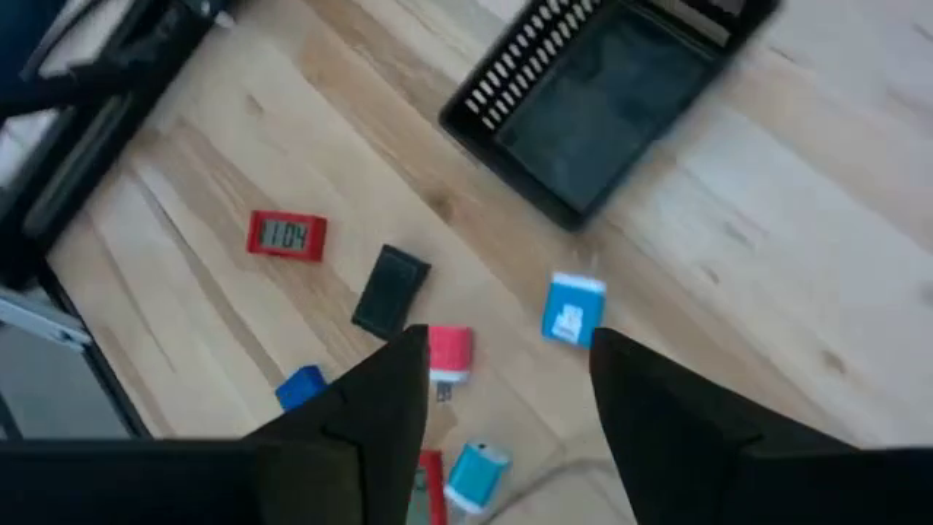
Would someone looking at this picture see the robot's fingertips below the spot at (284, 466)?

no

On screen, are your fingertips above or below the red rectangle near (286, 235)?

below

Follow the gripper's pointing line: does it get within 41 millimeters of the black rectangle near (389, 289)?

no

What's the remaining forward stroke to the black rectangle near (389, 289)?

20.9 centimeters

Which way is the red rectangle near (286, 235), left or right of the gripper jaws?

left

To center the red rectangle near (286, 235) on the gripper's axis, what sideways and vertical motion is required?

left: 15.2 centimeters, down: 5.3 centimeters

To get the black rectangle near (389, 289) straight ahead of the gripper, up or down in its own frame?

down

